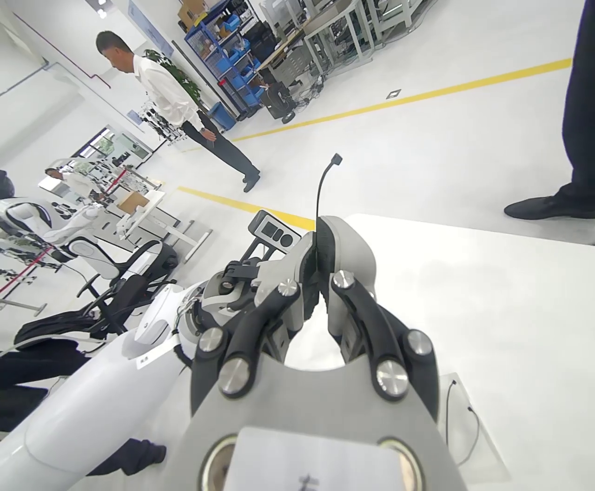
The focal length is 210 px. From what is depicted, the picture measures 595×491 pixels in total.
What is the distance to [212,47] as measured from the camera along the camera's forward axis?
13.166 ft

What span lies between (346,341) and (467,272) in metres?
0.38

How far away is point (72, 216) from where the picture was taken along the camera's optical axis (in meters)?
1.84

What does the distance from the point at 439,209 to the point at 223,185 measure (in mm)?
3092

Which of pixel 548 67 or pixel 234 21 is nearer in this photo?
pixel 548 67

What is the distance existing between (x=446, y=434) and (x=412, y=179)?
1.40m

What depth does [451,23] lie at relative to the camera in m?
2.31

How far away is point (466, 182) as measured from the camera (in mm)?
1208

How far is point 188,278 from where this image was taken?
7.379 ft

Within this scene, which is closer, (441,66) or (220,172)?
(441,66)

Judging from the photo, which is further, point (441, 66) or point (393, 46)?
point (393, 46)

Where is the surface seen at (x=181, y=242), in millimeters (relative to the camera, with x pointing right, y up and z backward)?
(-1889, -173, -2898)

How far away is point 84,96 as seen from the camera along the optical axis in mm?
4502

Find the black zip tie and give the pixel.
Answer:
[318, 196]

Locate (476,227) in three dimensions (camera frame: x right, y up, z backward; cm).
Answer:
(81.7, 1.3, -104.9)

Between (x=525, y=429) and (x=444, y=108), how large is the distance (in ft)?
6.58

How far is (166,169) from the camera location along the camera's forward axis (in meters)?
5.46

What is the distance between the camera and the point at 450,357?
307 millimetres
